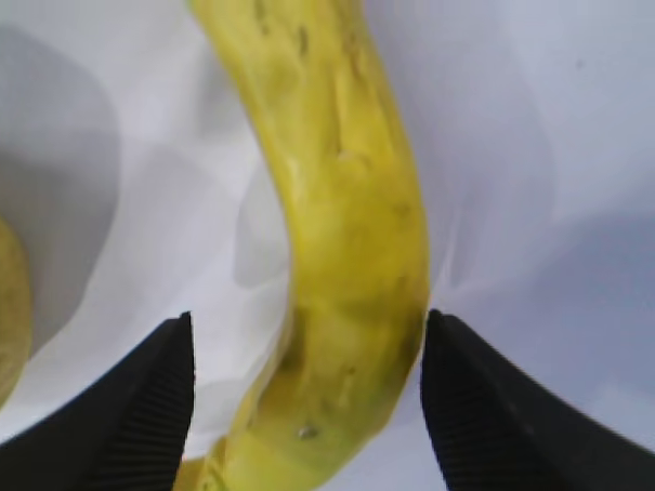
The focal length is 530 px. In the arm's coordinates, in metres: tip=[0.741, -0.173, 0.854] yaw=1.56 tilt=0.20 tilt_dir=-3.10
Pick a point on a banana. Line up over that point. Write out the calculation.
Banana: pixel (300, 58)
Going straight down, the gripper lands at: (305, 351)
Error right in the image ≈ -0.001 m
Error up in the image ≈ 0.063 m
Image right, in the arm's axes = (cos(yaw), sin(yaw)) = (cos(1.56), sin(1.56)) = (0.011, 1.000)
Image up, in the arm's axes = (-sin(yaw), cos(yaw)) = (-1.000, 0.011)
Move = error right * image right + error up * image up = -0.001 * (0.011, 1.000) + 0.063 * (-1.000, 0.011) = (-0.063, 0.000) m
Target = tip + move = (0.741, -0.173) + (-0.063, 0.000) = (0.678, -0.173) m
Length of the move = sqrt((-0.063)^2 + 0.000^2) = 0.063 m
Lined up to begin with (within 0.02 m)? 0.063 >= 0.02, so no
